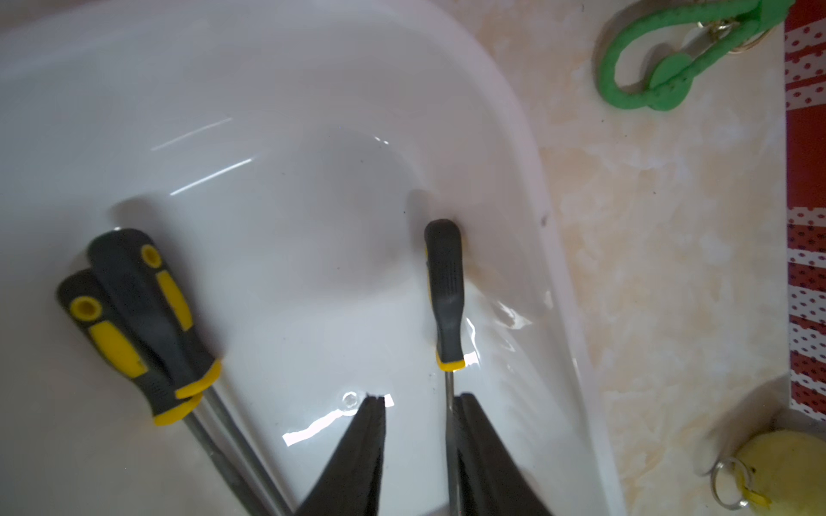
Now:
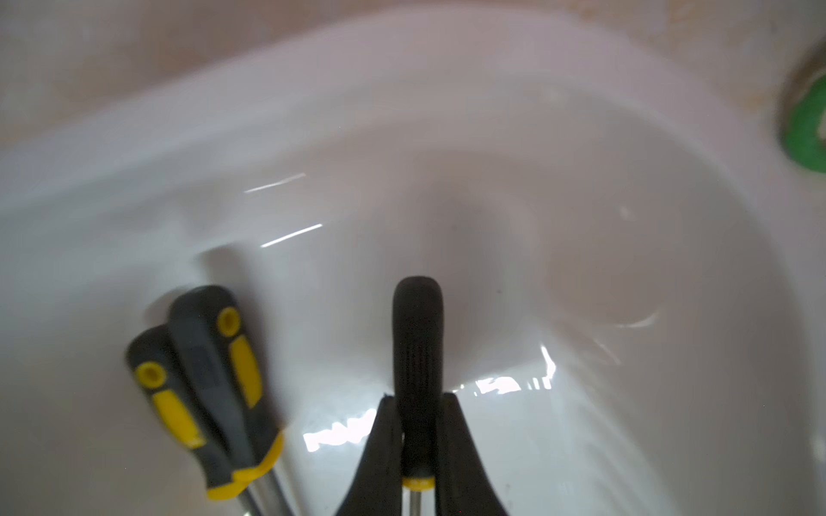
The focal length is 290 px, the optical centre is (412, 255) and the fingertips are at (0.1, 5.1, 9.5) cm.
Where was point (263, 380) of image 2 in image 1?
[193, 314]
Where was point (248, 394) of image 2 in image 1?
[180, 318]
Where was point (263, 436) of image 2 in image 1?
[201, 359]
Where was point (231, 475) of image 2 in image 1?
[174, 397]
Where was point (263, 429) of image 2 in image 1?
[200, 352]
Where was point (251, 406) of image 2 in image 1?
[185, 329]
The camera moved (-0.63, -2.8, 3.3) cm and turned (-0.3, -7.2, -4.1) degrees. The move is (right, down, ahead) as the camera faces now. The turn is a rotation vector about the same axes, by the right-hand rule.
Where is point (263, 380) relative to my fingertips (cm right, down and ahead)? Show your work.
In image 1: (193, 314)
Lens distortion: small
Corrected for the turn = (193, 314) rotated by (0.3, 7.2, 4.1) degrees = (242, 294)
Parallax in y = 294 − 380 = -86 px
Pixels from centre = 294 − 255 = 39 px
Depth = (focal length × move down − pixels from centre × move ahead) / parallax = (290 × (-2.8) − 39 × 3.3) / (-86) = (-812 − 128.7) / (-86) = -940.7 / (-86) = 10.9 cm
Right of the camera ≈ -5.6 cm
Down from the camera ≈ 4.4 cm
Offset = (right, down, depth) − fingertips = (-5.6, 4.4, 10.9) − (0.1, 5.1, 9.5) = (-5.7, -0.7, 1.4) cm
Is that point where the fingertips would close? no
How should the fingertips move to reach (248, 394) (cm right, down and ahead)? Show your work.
In image 1: (180, 318)
Lens distortion: small
Corrected for the turn = (180, 318) rotated by (0.3, 7.2, 4.1) degrees = (231, 297)
Parallax in y = 297 − 394 = -97 px
Pixels from centre = 297 − 255 = 42 px
Depth = (focal length × move down − pixels from centre × move ahead) / parallax = (290 × (-2.8) − 42 × 3.3) / (-97) = (-812 − 138.6) / (-97) = -950.6 / (-97) = 9.8 cm
Right of the camera ≈ -5.5 cm
Down from the camera ≈ 4.4 cm
Offset = (right, down, depth) − fingertips = (-5.5, 4.4, 9.8) − (0.1, 5.1, 9.5) = (-5.6, -0.7, 0.3) cm
Is that point where the fingertips would close? no
